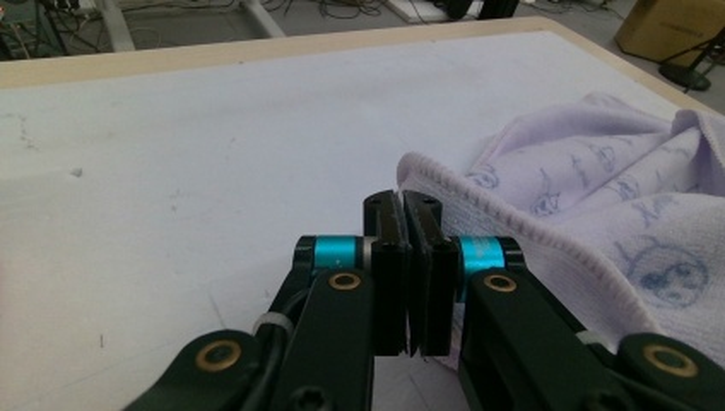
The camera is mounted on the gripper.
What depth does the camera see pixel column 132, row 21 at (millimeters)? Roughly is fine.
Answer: 1538 mm
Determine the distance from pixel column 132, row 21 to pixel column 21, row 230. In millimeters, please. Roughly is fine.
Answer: 1767 mm
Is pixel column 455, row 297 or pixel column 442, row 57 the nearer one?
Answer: Pixel column 455, row 297
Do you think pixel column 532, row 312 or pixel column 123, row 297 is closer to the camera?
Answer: Pixel column 532, row 312
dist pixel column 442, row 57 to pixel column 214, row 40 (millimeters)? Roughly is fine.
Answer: 1482 mm
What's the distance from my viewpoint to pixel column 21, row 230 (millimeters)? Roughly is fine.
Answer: 169 mm
